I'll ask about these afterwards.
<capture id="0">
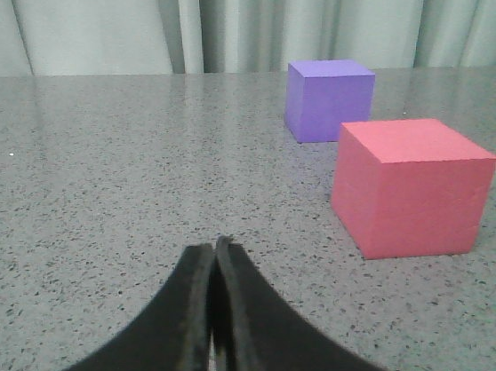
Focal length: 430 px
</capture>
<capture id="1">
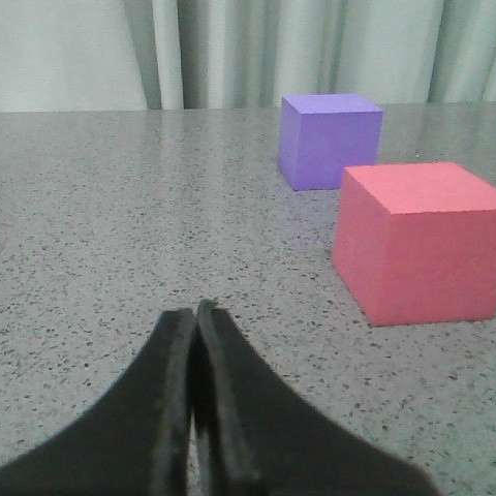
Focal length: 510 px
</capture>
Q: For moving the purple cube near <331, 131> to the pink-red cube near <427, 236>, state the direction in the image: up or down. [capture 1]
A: down
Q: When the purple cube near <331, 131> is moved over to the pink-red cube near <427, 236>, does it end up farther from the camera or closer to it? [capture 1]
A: closer
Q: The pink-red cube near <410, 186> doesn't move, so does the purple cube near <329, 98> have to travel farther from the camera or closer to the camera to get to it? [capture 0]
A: closer
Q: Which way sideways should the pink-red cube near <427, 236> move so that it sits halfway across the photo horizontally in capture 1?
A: left
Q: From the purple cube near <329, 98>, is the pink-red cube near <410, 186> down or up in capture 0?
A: down
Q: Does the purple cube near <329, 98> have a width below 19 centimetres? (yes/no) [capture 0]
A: yes
